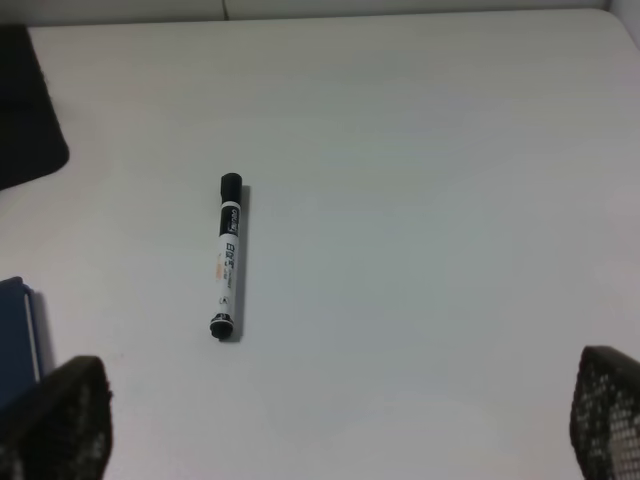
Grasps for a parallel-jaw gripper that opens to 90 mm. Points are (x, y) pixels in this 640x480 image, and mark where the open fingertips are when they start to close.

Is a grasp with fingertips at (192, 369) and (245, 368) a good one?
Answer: No

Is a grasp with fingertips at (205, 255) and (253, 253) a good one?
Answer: Yes

